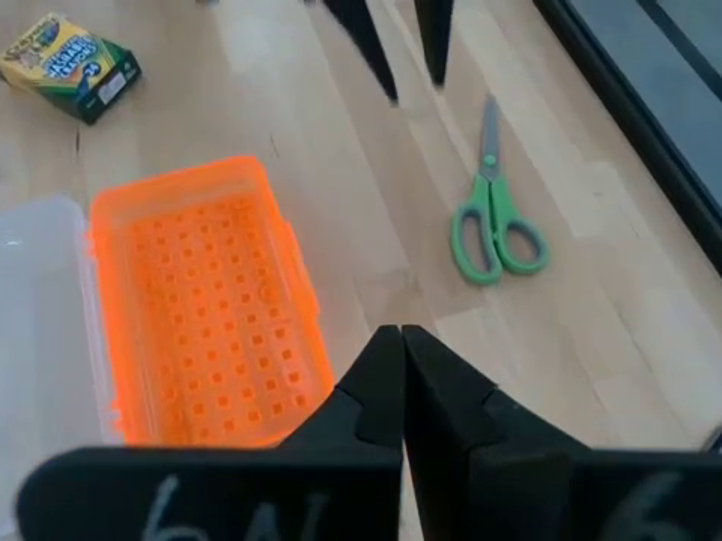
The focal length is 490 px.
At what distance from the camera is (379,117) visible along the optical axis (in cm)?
45.1

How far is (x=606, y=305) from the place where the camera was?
0.388 meters

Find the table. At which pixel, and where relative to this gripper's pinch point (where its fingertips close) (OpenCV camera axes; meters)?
(390, 278), offset (0.014, -0.012, 0.276)

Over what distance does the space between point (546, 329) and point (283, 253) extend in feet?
0.691

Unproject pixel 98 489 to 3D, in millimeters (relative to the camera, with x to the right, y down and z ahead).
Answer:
(-18, 15, 34)

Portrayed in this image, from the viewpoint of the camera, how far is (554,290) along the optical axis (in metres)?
0.390

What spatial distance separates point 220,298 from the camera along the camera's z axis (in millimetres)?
363

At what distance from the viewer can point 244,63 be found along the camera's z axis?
0.468 m

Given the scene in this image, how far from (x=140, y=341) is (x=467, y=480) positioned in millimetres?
334

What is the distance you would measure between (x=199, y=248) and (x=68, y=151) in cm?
15.8

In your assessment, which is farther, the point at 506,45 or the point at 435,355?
the point at 506,45

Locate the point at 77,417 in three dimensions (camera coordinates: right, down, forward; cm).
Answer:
(-19.2, 9.9, 32.4)

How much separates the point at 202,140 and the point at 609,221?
0.361 metres

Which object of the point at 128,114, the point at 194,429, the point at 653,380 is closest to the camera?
the point at 194,429

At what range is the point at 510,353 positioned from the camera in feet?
1.203

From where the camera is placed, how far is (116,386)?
0.329 metres

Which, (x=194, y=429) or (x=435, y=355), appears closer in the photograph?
(x=435, y=355)

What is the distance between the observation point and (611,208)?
0.426 meters
